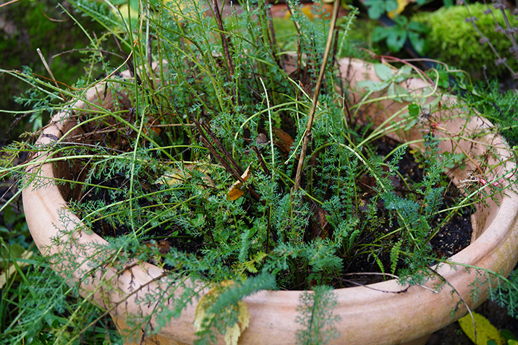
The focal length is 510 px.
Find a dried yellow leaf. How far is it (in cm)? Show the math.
Position in the image: (184, 176)
Opposite edges: (155, 182), (208, 176)
Span in the image = √((208 − 155)² + (182 − 176)²) = 53 px
True span ≈ 4.9 cm
Distance = focal length × true span / span in the image = 510 × 4.9 / 53 = 47.2 cm
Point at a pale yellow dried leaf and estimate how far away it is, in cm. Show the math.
Position in the image: (231, 330)
Opposite edges: (202, 296), (242, 330)
Span in the image = √((242 − 202)² + (330 − 296)²) = 52 px
True span ≈ 3.7 cm
Distance = focal length × true span / span in the image = 510 × 3.7 / 52 = 36.3 cm
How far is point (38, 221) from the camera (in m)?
0.432
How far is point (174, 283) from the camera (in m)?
0.374
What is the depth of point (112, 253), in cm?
38.8
